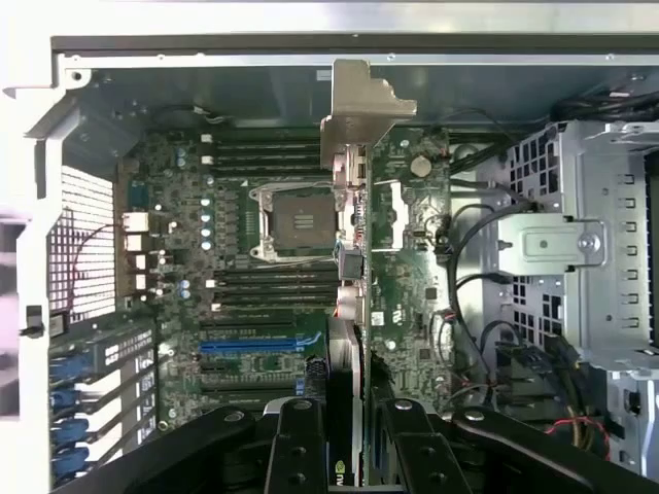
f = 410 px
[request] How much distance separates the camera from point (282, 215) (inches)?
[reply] Approximately 15.2 inches.
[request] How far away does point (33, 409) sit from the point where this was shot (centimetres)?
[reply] Point (33, 409) sits about 23.3 centimetres away.
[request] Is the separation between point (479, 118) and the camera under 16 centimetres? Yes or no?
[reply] no
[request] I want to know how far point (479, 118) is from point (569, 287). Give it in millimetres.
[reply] Roughly 169 millimetres in a straight line.
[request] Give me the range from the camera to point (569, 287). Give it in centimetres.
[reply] That's 31.8 centimetres.
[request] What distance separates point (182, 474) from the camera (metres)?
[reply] Roughly 0.081 metres from the viewpoint.
